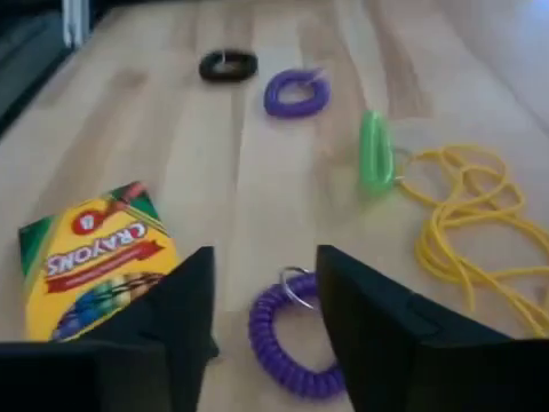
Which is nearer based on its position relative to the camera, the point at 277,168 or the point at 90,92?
the point at 277,168

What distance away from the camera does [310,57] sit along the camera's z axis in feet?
1.07

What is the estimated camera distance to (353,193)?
0.21 metres

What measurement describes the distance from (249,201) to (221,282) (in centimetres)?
5.3

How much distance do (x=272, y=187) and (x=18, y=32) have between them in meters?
0.43

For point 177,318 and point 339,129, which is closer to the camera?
point 177,318

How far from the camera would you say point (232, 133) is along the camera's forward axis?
254 millimetres

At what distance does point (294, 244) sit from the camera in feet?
0.61

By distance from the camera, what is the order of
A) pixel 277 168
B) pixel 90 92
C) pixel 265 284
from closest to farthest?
1. pixel 265 284
2. pixel 277 168
3. pixel 90 92

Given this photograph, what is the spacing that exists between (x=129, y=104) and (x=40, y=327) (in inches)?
7.66

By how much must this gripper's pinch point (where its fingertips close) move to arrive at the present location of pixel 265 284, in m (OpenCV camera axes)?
(-0.004, 0.018, 0.062)

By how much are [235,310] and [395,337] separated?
10.5cm

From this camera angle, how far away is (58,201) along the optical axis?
214 millimetres

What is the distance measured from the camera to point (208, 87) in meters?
0.30

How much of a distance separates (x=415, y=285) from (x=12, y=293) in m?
0.19

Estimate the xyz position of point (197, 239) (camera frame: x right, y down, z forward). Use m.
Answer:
(-0.040, 0.017, 0.190)

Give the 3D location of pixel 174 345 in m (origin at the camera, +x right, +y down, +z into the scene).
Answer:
(-0.017, 0.023, 0.061)

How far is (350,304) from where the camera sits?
0.09 m

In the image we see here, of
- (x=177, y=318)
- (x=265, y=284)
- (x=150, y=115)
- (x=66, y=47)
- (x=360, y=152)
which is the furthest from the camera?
(x=66, y=47)

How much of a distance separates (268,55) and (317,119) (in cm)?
11.1

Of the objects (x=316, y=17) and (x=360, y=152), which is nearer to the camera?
(x=360, y=152)

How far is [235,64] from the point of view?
31.5 centimetres

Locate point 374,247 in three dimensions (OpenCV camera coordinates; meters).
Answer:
(0.047, 0.020, 0.184)

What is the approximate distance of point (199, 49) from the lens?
1.162 ft

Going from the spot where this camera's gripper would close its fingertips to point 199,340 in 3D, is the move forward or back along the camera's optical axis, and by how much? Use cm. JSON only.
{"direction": "back", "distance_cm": 2.8}

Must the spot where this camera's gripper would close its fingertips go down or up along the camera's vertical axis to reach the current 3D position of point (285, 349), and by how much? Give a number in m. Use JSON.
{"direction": "down", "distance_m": 0.039}

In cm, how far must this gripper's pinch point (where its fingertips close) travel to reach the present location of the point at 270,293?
5.2
